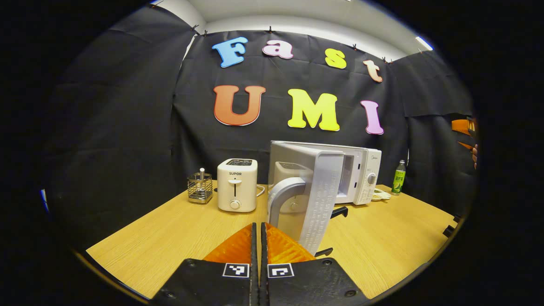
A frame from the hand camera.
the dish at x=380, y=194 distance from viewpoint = 566 millimeters.
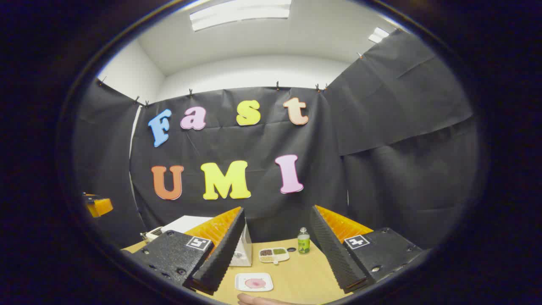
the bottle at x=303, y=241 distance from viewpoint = 521 millimeters.
